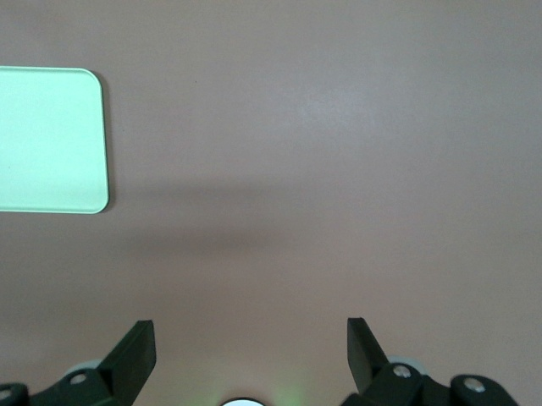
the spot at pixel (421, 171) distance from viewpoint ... 60.7 cm
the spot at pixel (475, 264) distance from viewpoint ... 64.0 cm
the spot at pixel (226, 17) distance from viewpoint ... 56.2 cm
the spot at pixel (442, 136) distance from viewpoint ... 59.3 cm
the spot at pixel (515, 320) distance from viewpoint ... 66.3 cm
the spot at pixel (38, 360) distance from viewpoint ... 71.3 cm
